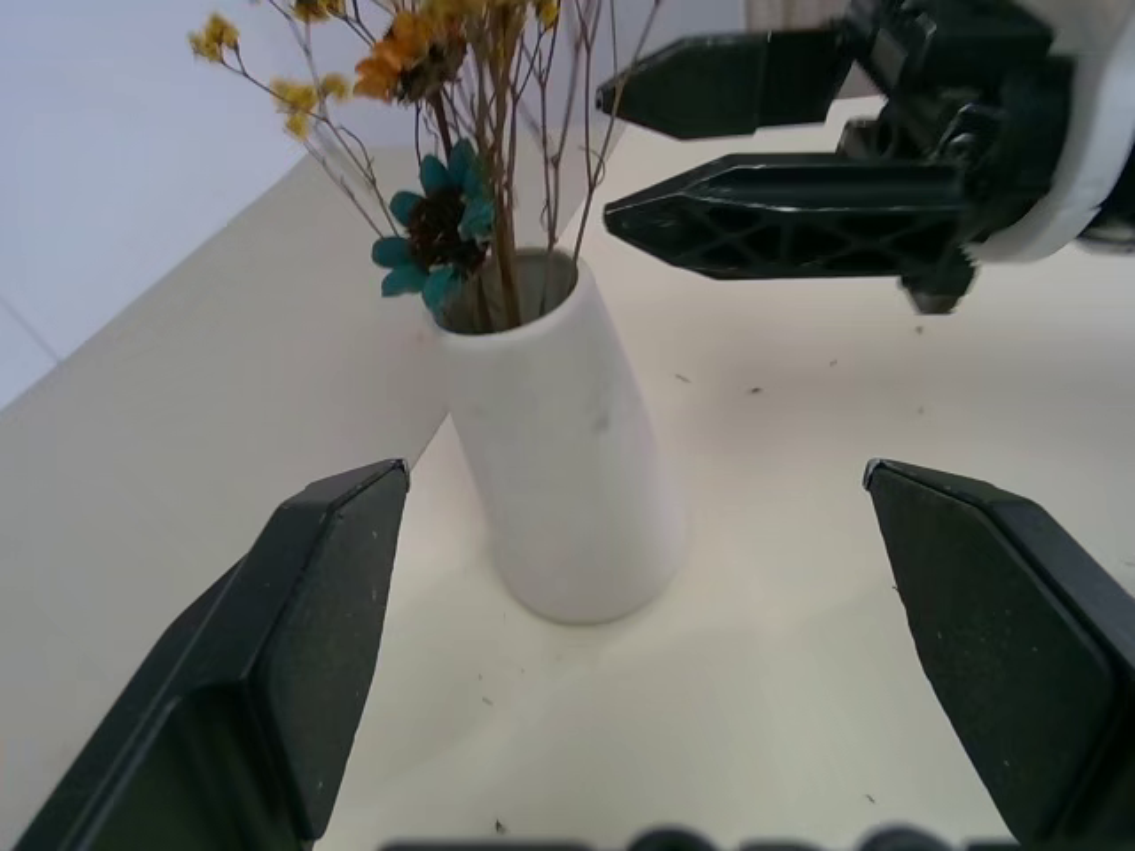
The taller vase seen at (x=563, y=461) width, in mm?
68 mm
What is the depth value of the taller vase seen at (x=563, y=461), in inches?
9.3 in
